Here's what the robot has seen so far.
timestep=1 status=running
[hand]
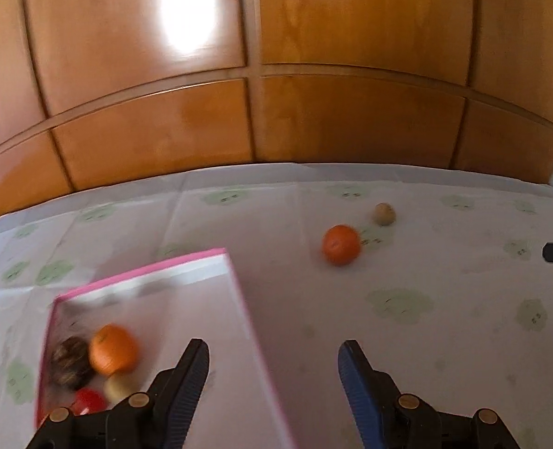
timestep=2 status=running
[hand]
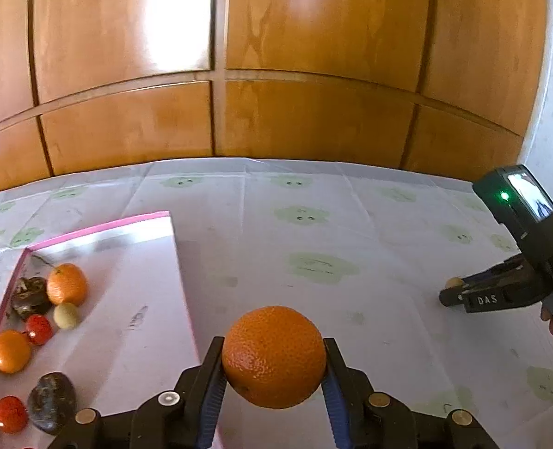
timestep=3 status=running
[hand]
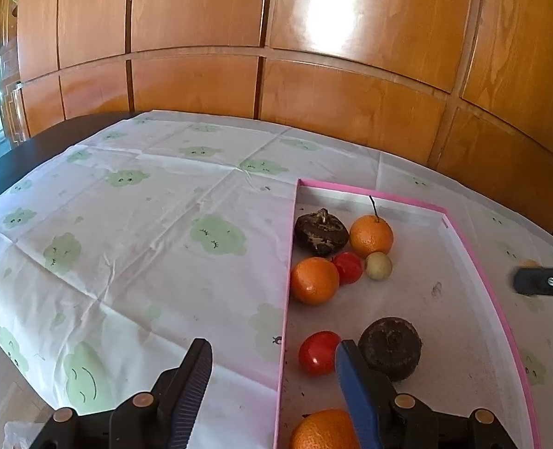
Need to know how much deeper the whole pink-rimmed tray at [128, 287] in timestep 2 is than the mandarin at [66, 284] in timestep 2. Relative to the camera, the whole pink-rimmed tray at [128, 287] in timestep 2 is deeper than the mandarin at [66, 284] in timestep 2 by 3.9 cm.
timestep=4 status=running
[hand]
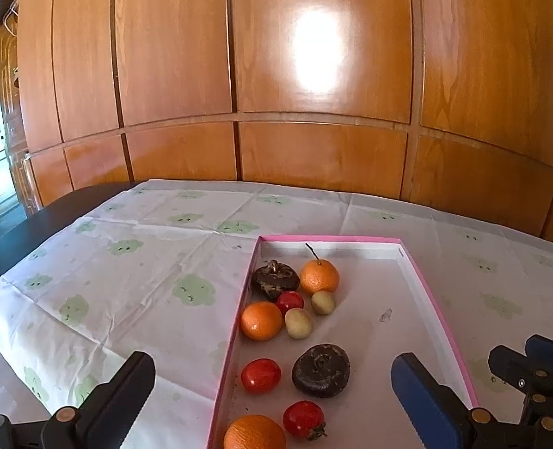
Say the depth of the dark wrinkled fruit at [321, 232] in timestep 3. The camera is separated from the dark wrinkled fruit at [321, 232] in timestep 3 by 23.7 cm.
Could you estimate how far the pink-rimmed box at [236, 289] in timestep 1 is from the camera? The range from the camera to the pink-rimmed box at [236, 289] in timestep 1 is 21.7 cm.
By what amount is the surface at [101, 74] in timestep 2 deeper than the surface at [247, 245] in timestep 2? The depth of the surface at [101, 74] in timestep 2 exceeds that of the surface at [247, 245] in timestep 2 by 9.1 cm.
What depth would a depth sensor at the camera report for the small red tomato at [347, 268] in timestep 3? From where the picture was taken, the small red tomato at [347, 268] in timestep 3 is about 21.1 cm away.
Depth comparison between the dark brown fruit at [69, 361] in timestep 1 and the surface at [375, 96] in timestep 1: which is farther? Seen from the camera, of the dark brown fruit at [69, 361] in timestep 1 and the surface at [375, 96] in timestep 1 the further one is the surface at [375, 96] in timestep 1.
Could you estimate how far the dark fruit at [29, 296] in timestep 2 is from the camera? From where the picture was taken, the dark fruit at [29, 296] in timestep 2 is about 17.5 cm away.
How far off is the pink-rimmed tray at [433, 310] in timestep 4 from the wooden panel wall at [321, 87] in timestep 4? The actual distance between the wooden panel wall at [321, 87] in timestep 4 and the pink-rimmed tray at [433, 310] in timestep 4 is close to 46.4 cm.
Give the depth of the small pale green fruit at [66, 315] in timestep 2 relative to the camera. The camera is separated from the small pale green fruit at [66, 315] in timestep 2 by 17.3 cm.
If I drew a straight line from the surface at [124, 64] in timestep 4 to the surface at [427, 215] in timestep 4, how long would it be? The direct distance between the surface at [124, 64] in timestep 4 and the surface at [427, 215] in timestep 4 works out to 82.8 cm.
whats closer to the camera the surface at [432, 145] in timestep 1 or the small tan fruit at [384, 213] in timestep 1 Looking at the surface at [432, 145] in timestep 1 and the small tan fruit at [384, 213] in timestep 1, what sits nearer the lens is the small tan fruit at [384, 213] in timestep 1.
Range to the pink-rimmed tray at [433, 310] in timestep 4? The camera is separated from the pink-rimmed tray at [433, 310] in timestep 4 by 23.1 cm.
